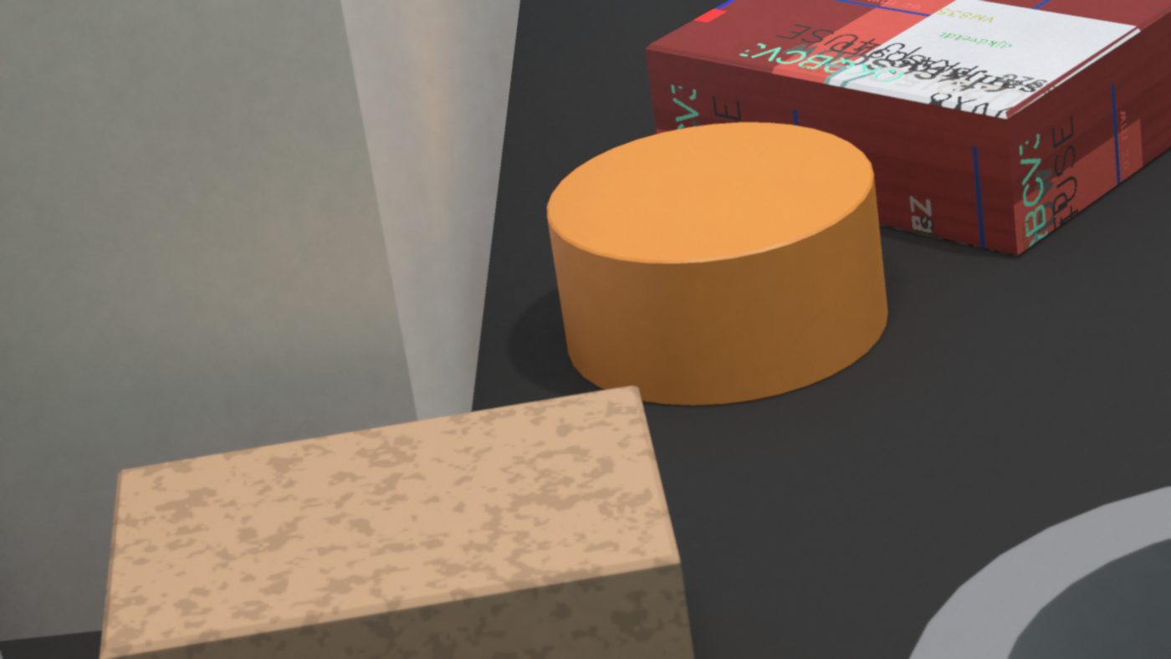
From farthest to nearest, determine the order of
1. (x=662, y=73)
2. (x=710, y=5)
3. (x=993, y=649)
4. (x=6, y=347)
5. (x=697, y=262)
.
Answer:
(x=710, y=5)
(x=662, y=73)
(x=697, y=262)
(x=6, y=347)
(x=993, y=649)

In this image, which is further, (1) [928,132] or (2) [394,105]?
(1) [928,132]

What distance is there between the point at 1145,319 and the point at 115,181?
17.2cm

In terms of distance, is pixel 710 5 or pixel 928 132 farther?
pixel 710 5

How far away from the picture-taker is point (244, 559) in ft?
1.222

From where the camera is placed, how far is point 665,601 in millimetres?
361

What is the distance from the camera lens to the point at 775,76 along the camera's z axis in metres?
0.522

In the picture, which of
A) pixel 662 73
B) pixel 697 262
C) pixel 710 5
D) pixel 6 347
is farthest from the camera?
pixel 710 5

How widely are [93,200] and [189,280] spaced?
0.017 m

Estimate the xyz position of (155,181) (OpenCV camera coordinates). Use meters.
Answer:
(-0.058, -0.020, 0.403)

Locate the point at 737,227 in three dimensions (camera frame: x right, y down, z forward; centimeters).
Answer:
(2.4, -1.6, 46.8)

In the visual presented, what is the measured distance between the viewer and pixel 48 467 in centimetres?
42.3

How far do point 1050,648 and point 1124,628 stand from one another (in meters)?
0.014

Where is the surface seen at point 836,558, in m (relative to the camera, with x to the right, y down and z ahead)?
(0.036, 0.033, 0.425)

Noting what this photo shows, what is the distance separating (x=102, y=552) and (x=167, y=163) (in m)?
0.063

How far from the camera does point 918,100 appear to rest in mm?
503

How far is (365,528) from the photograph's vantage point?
375 millimetres

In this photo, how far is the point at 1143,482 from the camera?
0.433m

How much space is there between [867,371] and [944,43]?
77 millimetres

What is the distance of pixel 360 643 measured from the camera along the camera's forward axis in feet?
1.180

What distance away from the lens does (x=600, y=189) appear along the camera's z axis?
48.8cm

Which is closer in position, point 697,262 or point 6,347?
point 6,347

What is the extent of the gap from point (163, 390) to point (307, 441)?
0.097ft
